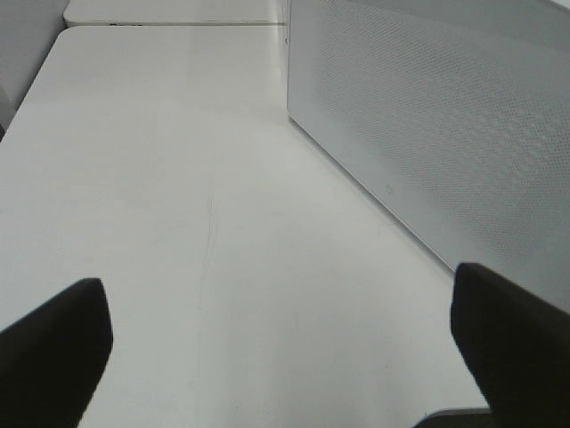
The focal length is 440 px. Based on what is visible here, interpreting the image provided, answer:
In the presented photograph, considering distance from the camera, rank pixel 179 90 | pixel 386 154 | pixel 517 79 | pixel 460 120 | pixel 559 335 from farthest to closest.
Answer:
pixel 179 90
pixel 386 154
pixel 460 120
pixel 517 79
pixel 559 335

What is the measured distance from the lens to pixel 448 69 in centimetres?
31.4

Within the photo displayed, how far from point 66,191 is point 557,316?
0.482 meters

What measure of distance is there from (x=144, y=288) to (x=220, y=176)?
0.149 metres

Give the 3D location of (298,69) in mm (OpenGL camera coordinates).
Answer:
(17, 135, -478)

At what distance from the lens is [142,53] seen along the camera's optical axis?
0.648 metres

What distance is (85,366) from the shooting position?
10.7 cm

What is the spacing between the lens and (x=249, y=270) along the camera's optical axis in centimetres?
41.4

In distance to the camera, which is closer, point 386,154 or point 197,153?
point 386,154

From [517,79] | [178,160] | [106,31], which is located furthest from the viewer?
[106,31]

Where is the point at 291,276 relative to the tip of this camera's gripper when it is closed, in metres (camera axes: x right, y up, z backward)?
(0.008, -0.045, -0.289)

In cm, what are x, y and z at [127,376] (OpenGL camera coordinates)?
(-12.3, -14.4, -35.1)

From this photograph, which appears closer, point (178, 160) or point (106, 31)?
point (178, 160)

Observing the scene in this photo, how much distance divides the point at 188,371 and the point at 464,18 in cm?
32.7

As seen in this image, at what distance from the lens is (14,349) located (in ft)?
0.273

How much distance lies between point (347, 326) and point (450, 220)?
0.414ft

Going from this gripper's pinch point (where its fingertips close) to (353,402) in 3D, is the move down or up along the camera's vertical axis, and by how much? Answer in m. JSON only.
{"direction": "down", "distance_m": 0.128}

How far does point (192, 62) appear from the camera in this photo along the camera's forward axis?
2.078 ft

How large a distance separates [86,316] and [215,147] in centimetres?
42.4

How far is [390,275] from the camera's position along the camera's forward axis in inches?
16.23

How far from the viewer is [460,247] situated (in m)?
0.383

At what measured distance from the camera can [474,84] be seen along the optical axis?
0.302 metres

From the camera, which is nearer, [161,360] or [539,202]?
[539,202]

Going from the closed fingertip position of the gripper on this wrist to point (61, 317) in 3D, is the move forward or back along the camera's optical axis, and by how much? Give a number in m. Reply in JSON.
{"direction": "back", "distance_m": 0.024}

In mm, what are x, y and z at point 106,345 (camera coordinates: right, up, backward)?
(-47, -40, -118)

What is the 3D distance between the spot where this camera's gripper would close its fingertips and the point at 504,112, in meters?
0.240

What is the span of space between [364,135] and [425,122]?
8.2cm
